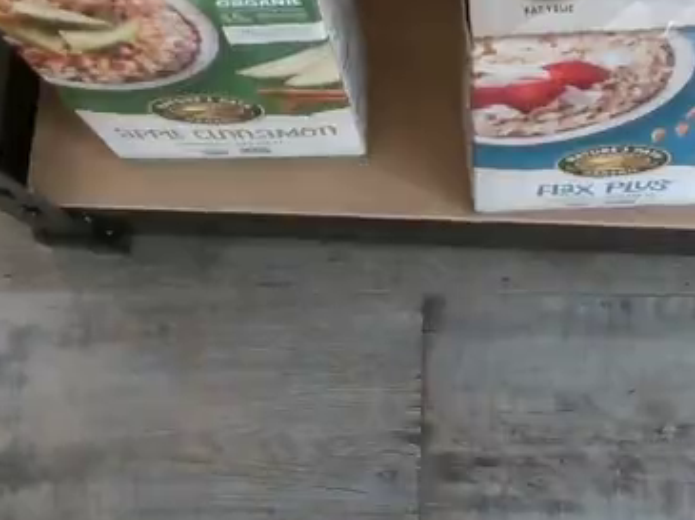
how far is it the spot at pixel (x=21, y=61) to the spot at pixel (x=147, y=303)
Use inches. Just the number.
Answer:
6.2
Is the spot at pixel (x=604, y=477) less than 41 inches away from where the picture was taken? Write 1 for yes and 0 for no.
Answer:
1
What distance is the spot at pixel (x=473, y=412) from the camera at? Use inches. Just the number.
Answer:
25.0
